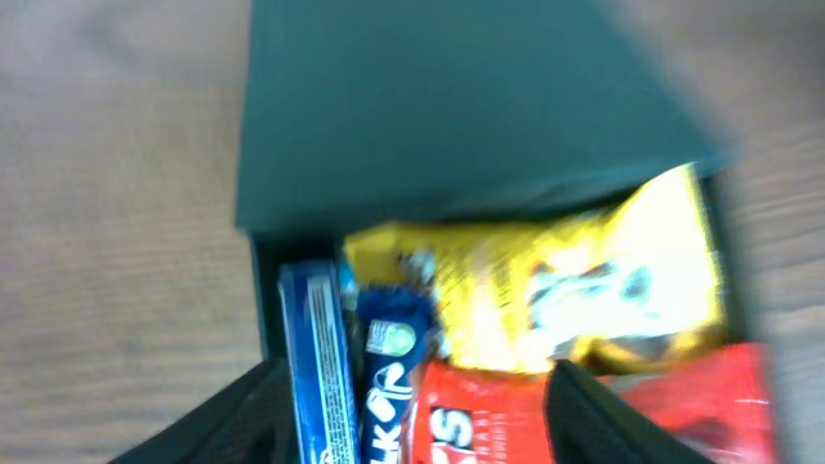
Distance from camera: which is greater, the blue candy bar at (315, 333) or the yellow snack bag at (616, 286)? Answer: The yellow snack bag.
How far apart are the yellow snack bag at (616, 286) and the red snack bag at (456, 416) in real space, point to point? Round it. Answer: 0.09 metres.
